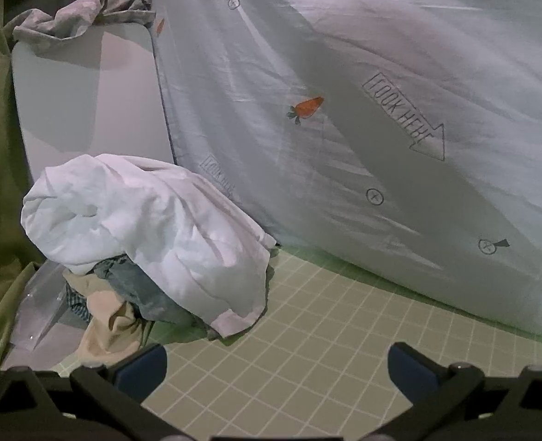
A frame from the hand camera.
the white top garment located at (142, 229) z-depth	463 mm
lens-to-spot at pixel (215, 330) distance	486 mm
closer one (the spot at pixel (93, 183), the spot at pixel (383, 259))	The spot at pixel (93, 183)
Euclidean the spot at pixel (514, 374)–the spot at pixel (55, 218)	745 mm
viewer distance to the spot at pixel (270, 265)	687 mm
the spot at pixel (55, 218) distance from viewpoint	491 mm
the spot at pixel (514, 374) depth from viewpoint	353 mm
